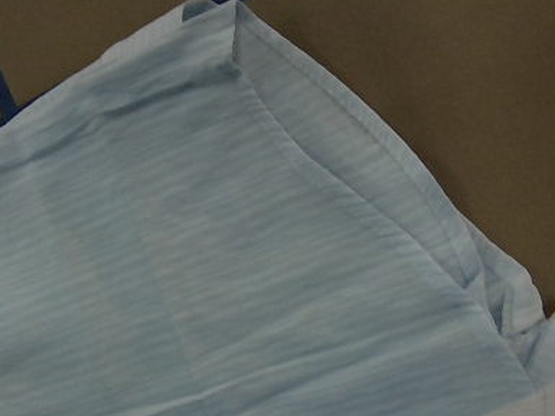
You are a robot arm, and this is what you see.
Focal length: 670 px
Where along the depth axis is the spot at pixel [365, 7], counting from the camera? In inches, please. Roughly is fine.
12
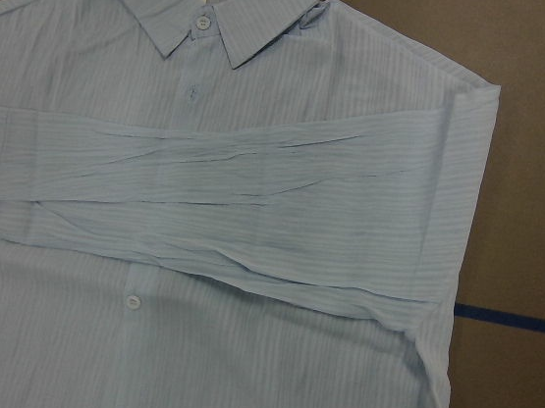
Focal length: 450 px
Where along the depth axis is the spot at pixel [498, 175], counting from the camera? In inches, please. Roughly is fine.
14
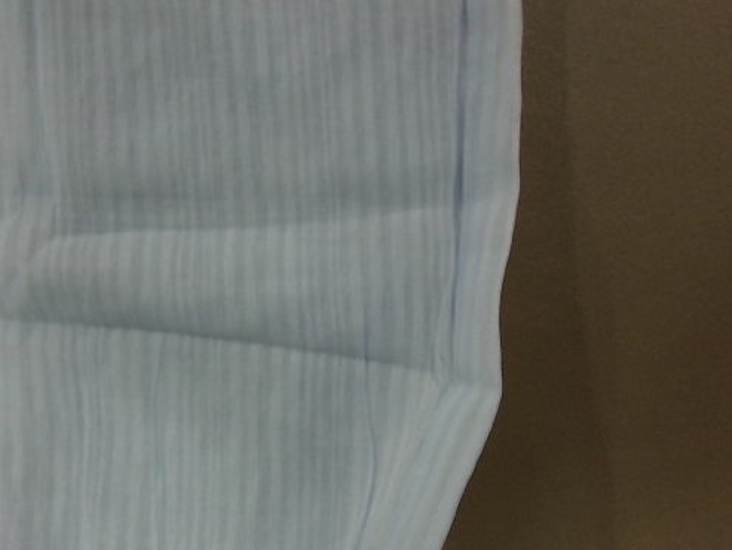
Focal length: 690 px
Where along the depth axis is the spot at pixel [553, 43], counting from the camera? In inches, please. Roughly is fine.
7
